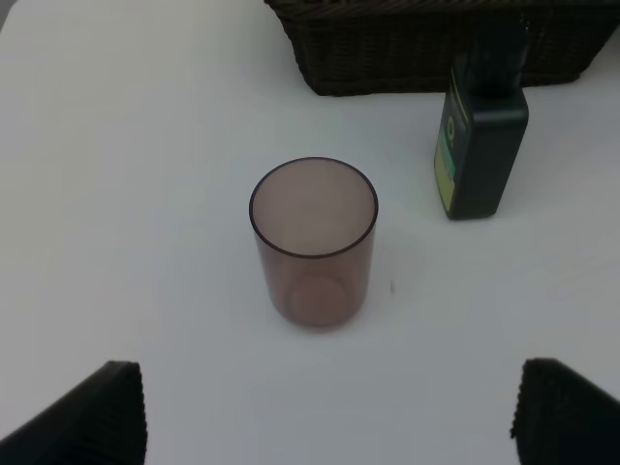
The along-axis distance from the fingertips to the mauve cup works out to 10 in.
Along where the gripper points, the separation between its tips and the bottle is 10 in.
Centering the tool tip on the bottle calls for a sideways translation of 4 in right.
